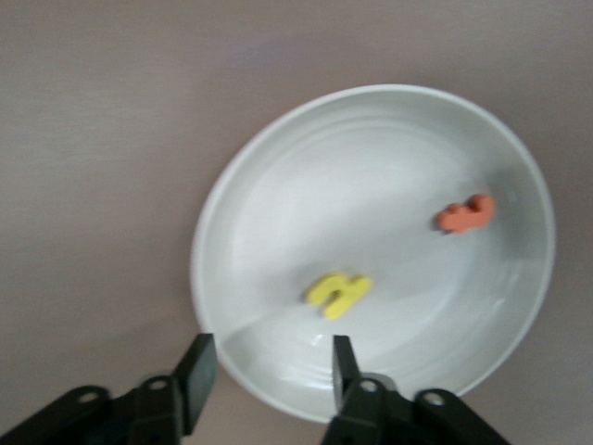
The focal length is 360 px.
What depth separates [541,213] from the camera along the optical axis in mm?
195

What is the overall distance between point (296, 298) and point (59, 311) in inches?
5.61

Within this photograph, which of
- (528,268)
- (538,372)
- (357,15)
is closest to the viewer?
(357,15)

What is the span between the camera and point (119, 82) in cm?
18.3

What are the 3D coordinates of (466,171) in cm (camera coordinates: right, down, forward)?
(9.4, -3.0, 20.0)

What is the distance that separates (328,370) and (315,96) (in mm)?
166

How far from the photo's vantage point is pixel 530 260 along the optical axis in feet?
0.68

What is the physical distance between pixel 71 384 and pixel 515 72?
326 millimetres

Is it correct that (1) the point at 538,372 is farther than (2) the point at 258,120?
Yes

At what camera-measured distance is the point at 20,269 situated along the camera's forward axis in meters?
0.20

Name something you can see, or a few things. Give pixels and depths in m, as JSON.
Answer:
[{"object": "beige plate", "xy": [277, 184], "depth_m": 0.195}]

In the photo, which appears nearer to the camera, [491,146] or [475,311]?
[491,146]

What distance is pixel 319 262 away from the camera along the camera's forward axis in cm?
21.2

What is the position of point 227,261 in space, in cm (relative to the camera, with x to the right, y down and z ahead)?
(-3.9, 2.1, 19.8)

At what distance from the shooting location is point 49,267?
0.676 feet

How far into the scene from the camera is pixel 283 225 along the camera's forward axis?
8.00 inches

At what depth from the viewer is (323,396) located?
8.92 inches

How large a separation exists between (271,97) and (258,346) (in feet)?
0.47
